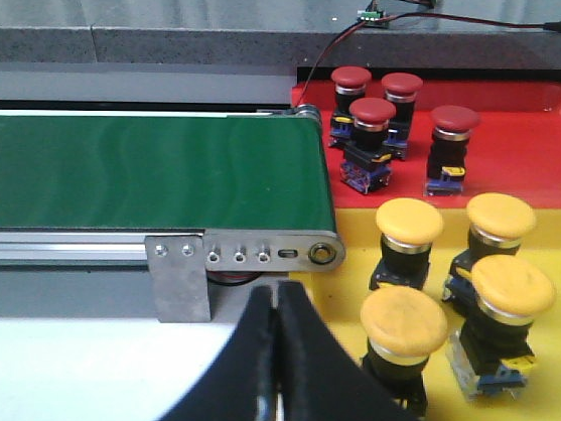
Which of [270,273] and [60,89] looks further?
[60,89]

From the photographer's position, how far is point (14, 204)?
0.987ft

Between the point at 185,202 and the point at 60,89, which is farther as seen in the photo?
the point at 60,89

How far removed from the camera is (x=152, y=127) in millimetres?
388

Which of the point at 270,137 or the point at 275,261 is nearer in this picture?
the point at 275,261

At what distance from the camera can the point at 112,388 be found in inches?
11.08

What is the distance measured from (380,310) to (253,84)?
1.306 ft

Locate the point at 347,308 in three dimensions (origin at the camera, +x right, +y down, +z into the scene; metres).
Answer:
(0.044, 0.064, 0.330)

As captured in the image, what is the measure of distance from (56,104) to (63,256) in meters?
0.36

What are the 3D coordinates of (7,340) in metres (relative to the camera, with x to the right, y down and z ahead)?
(-0.166, 0.079, 0.307)

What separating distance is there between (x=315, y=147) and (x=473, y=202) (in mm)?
120

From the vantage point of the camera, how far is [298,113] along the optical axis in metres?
0.42

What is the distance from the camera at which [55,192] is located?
1.024ft

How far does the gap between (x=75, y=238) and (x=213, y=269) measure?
0.08m

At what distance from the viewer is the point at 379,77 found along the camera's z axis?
55.9 cm

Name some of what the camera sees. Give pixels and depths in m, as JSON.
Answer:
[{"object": "yellow tray", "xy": [558, 382], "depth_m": 0.287}]

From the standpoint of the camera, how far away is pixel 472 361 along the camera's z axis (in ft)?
0.87

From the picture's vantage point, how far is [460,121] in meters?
0.39
